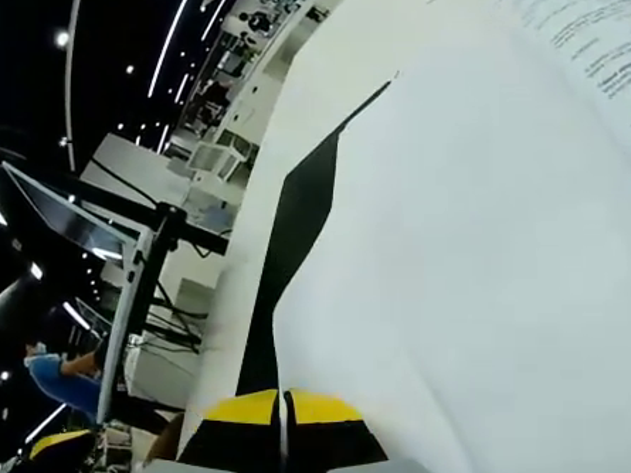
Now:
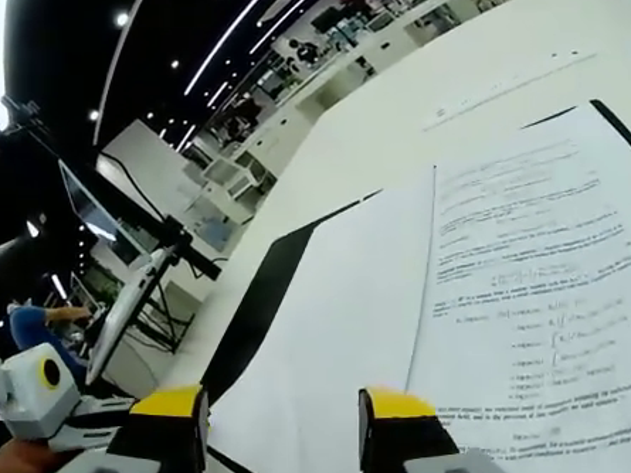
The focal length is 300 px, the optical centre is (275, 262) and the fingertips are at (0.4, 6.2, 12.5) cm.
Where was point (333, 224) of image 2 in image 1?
[365, 117]
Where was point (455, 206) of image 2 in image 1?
[550, 16]
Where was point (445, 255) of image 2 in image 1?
[589, 64]
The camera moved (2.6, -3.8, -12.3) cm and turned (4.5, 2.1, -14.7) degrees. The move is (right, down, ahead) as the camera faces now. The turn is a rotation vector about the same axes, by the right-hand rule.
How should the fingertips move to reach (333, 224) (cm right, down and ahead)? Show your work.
In image 1: (365, 117)
Lens distortion: too large to triangulate
Estimated depth ≈ 36.1 cm
Right of the camera ≈ 7.1 cm
Down from the camera ≈ -4.7 cm
From the fingertips = (right, down, depth) − fingertips = (7.1, -4.7, 36.1) − (0.4, 6.2, 12.5) = (6.7, -10.9, 23.6) cm
If I closed now, would that point be between the fingertips? no
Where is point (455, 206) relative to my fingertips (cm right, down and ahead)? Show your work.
In image 1: (550, 16)
Lens distortion: too large to triangulate
Estimated depth ≈ 20.4 cm
Right of the camera ≈ 14.2 cm
Down from the camera ≈ -4.5 cm
From the fingertips = (right, down, depth) − fingertips = (14.2, -4.5, 20.4) − (0.4, 6.2, 12.5) = (13.8, -10.7, 7.9) cm
If I closed now, would that point be between the fingertips? no
